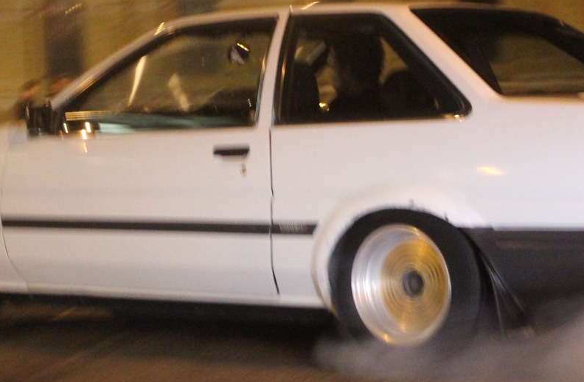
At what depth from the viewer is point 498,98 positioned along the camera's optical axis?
5.60 m

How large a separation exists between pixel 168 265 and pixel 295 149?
83cm

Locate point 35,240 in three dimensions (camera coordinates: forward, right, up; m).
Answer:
(6.73, -1.20, -0.23)

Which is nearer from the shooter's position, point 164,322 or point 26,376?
point 26,376

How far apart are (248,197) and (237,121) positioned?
0.36 meters

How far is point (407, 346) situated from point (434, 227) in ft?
1.79

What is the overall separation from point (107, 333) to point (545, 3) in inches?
1390

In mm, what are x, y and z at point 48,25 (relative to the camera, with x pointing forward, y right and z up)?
(45185, -7715, 5249)

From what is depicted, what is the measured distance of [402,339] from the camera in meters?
5.94

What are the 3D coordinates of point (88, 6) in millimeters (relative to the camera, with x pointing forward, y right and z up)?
(44653, -6364, 5795)

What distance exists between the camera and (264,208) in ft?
19.9

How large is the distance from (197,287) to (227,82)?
0.93 m

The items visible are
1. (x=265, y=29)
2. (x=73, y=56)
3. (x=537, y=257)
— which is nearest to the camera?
(x=537, y=257)

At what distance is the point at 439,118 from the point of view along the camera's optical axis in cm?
571

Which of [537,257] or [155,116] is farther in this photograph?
[155,116]

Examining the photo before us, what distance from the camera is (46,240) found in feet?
22.0

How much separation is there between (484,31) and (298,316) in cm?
150

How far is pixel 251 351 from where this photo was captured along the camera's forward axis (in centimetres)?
658

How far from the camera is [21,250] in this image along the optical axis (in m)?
6.79

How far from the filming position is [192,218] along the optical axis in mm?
6224

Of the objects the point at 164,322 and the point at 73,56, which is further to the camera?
the point at 73,56

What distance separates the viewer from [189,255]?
20.5ft

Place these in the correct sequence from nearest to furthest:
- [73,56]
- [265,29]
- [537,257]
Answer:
1. [537,257]
2. [265,29]
3. [73,56]
